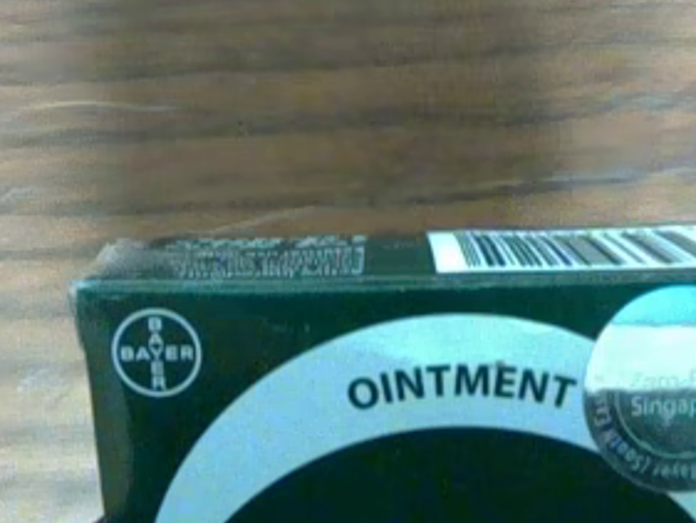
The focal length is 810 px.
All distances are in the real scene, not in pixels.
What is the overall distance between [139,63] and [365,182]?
4.2 centimetres

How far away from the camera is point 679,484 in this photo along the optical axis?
6.5 centimetres

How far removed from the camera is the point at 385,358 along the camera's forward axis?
2.55 inches

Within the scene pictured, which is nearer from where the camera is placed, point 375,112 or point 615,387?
point 615,387

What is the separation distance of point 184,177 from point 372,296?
82 mm

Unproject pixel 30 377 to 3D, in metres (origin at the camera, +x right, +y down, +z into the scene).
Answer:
(-0.055, 0.020, 0.146)

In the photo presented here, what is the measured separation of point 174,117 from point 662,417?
0.098 metres

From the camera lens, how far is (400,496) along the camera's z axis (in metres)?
0.067

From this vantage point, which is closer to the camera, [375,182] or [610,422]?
[610,422]

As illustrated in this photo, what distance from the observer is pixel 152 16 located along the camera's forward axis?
0.442 ft

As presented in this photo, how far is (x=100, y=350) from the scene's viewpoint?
0.217 ft

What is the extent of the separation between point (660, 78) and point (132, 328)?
102mm

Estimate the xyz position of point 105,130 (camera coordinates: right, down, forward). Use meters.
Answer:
(-0.040, -0.022, 0.138)

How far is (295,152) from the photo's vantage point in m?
0.137

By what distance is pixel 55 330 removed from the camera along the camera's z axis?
14.4 centimetres

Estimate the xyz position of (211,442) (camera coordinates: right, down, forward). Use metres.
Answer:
(-0.011, 0.015, 0.067)

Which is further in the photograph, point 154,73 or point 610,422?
point 154,73

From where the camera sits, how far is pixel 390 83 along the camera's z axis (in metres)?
0.134

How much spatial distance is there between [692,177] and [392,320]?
91mm

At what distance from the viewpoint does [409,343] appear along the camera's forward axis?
6.4 cm
